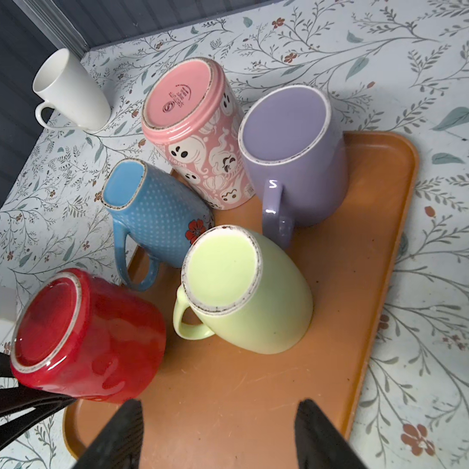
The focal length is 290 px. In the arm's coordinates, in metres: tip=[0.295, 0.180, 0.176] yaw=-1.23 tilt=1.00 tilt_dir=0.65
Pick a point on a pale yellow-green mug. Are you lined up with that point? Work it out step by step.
Pale yellow-green mug: at (244, 289)
Spot straight below the gripper: (306, 407)
Gap right in the image ≈ -0.010 m
Gap up in the image ≈ 0.060 m
Image right, in the arm's axes = (cos(yaw), sin(yaw)) = (cos(-1.23), sin(-1.23)) = (0.334, -0.942)
Image up, in the arm's axes = (-sin(yaw), cos(yaw)) = (0.942, 0.334)
Move = gap right × image right + gap up × image up = -0.010 × (0.334, -0.942) + 0.060 × (0.942, 0.334) = (0.053, 0.029) m
Goal = tip + move = (0.295, 0.180) + (0.053, 0.029) = (0.348, 0.209) m
Length of the move = √(0.053² + 0.029²) = 0.060 m
Lined up (within 0.02 m)? 0.060 ≥ 0.02, so no
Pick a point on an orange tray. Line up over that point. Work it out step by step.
Orange tray: at (221, 398)
Spot straight below the gripper: (306, 407)
Gap right in the image ≈ -0.073 m
Gap up in the image ≈ 0.007 m
Image right, in the arm's axes = (cos(yaw), sin(yaw)) = (cos(-1.23), sin(-1.23)) = (0.334, -0.942)
Image up, in the arm's axes = (-sin(yaw), cos(yaw)) = (0.942, 0.334)
Move = gap right × image right + gap up × image up = -0.073 × (0.334, -0.942) + 0.007 × (0.942, 0.334) = (-0.018, 0.071) m
Goal = tip + move = (0.295, 0.180) + (-0.018, 0.071) = (0.277, 0.251) m
Length of the move = √((-0.018)² + 0.071²) = 0.073 m
Lined up already (within 0.02 m)? 0.073 ≥ 0.02, so no
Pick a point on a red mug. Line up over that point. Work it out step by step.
Red mug: at (90, 334)
Spot straight below the gripper: (306, 407)
Gap right in the image ≈ -0.120 m
Gap up in the image ≈ 0.044 m
Image right, in the arm's axes = (cos(yaw), sin(yaw)) = (cos(-1.23), sin(-1.23)) = (0.334, -0.942)
Image up, in the arm's axes = (-sin(yaw), cos(yaw)) = (0.942, 0.334)
Move = gap right × image right + gap up × image up = -0.120 × (0.334, -0.942) + 0.044 × (0.942, 0.334) = (0.001, 0.128) m
Goal = tip + move = (0.295, 0.180) + (0.001, 0.128) = (0.296, 0.308) m
Length of the move = √(0.001² + 0.128²) = 0.128 m
Lined up already (within 0.02 m)? 0.128 ≥ 0.02, so no
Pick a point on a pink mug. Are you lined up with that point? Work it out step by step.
Pink mug: at (192, 113)
Spot straight below the gripper: (306, 407)
Gap right in the image ≈ -0.038 m
Gap up in the image ≈ 0.195 m
Image right, in the arm's axes = (cos(yaw), sin(yaw)) = (cos(-1.23), sin(-1.23)) = (0.334, -0.942)
Image up, in the arm's axes = (-sin(yaw), cos(yaw)) = (0.942, 0.334)
Move = gap right × image right + gap up × image up = -0.038 × (0.334, -0.942) + 0.195 × (0.942, 0.334) = (0.171, 0.101) m
Goal = tip + move = (0.295, 0.180) + (0.171, 0.101) = (0.466, 0.281) m
Length of the move = √(0.171² + 0.101²) = 0.199 m
Lined up (within 0.02 m)? 0.199 ≥ 0.02, so no
